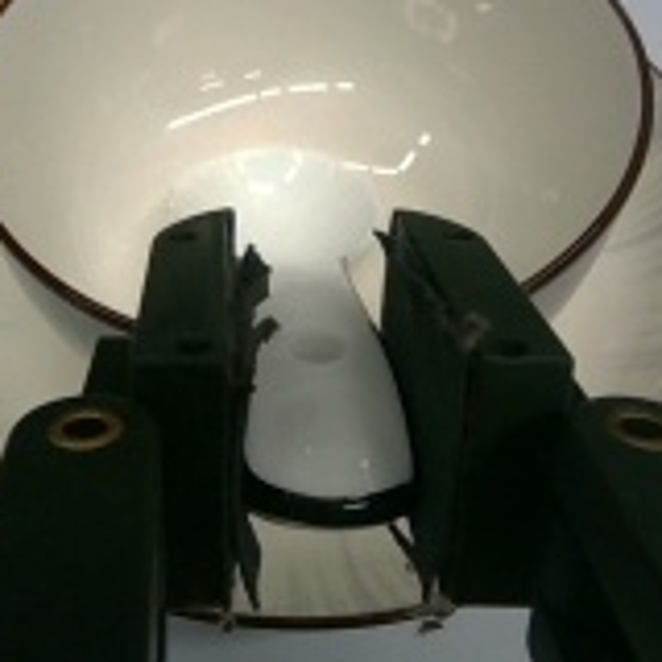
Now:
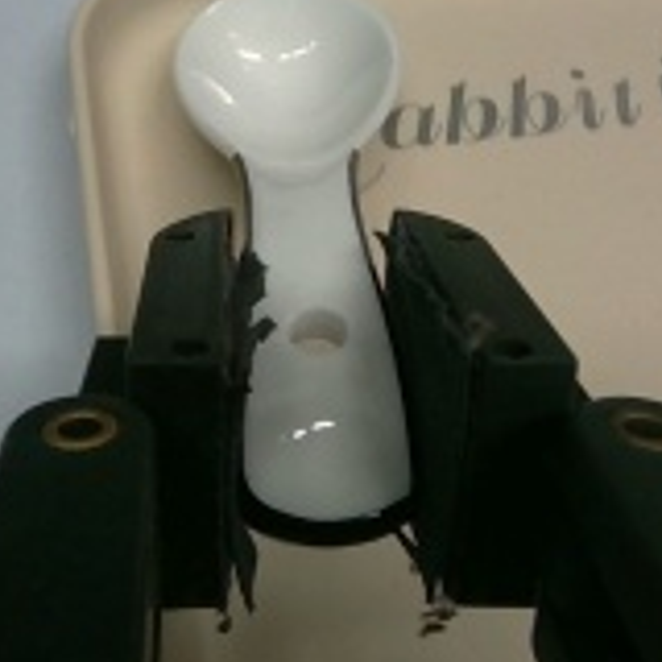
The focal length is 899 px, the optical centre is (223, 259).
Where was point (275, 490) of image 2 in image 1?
moved
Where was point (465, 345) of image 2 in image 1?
on the gripper
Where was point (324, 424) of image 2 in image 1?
moved
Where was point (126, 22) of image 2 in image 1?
out of view
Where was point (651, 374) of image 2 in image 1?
out of view
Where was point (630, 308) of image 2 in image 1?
out of view
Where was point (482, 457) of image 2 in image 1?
on the gripper
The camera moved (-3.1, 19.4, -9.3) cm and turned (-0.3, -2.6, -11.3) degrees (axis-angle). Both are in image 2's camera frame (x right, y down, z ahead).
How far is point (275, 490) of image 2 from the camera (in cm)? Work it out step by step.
Match in image 1: it moved, so can't triangulate
Estimated depth ≈ 8.9 cm
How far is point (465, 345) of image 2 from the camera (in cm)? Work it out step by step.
Match in image 1: it moves with the camera, so can't triangulate
Estimated depth ≈ 8.0 cm
